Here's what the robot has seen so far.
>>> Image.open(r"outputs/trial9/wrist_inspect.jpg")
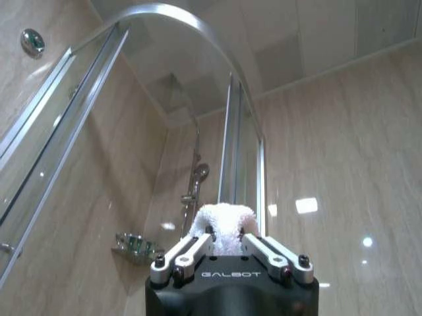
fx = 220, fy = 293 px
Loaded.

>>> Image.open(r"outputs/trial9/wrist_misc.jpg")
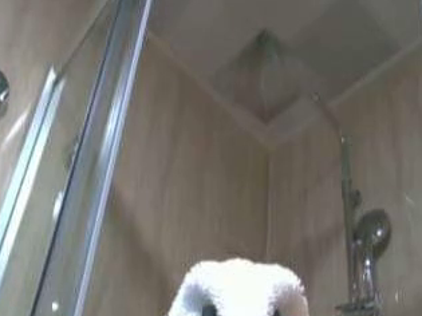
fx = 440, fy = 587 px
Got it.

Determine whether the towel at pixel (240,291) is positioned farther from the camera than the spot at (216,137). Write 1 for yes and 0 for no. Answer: 0
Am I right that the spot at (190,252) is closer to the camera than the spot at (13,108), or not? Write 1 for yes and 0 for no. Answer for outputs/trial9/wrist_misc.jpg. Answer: 0
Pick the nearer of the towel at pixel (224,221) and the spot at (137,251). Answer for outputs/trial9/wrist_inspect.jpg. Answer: towel at pixel (224,221)
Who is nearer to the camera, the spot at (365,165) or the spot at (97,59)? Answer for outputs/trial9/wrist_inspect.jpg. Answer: spot at (97,59)
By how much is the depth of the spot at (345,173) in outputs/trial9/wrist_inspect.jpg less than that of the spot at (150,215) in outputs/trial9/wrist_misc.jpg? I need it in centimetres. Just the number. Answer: 20.3
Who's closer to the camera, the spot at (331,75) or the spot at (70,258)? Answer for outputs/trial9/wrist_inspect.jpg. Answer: spot at (70,258)
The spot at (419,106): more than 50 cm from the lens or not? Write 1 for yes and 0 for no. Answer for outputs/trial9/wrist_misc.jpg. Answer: 1
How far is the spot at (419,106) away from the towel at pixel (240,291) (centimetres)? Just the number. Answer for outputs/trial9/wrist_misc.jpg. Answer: 124.1
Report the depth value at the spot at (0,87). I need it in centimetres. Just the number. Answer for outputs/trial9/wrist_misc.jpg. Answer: 108.3
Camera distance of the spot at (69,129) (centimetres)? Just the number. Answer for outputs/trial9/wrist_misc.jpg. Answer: 107.7
